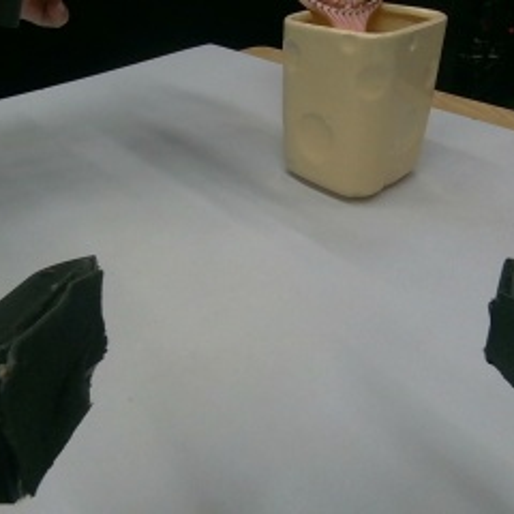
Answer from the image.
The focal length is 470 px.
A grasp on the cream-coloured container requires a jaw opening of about 9.7cm.
